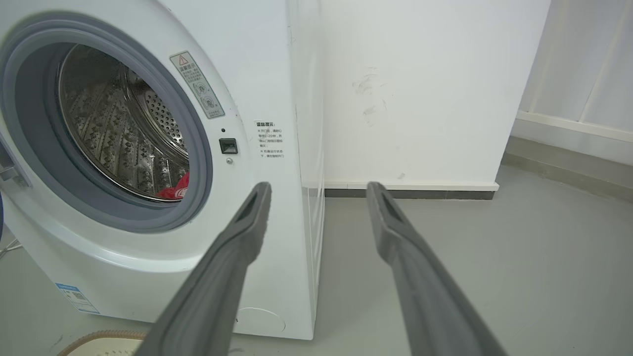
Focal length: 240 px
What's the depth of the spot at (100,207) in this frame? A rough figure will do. 437 mm or so.
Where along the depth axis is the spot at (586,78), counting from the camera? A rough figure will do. It's 1076 mm away.
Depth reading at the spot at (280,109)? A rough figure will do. Maybe 286 mm.
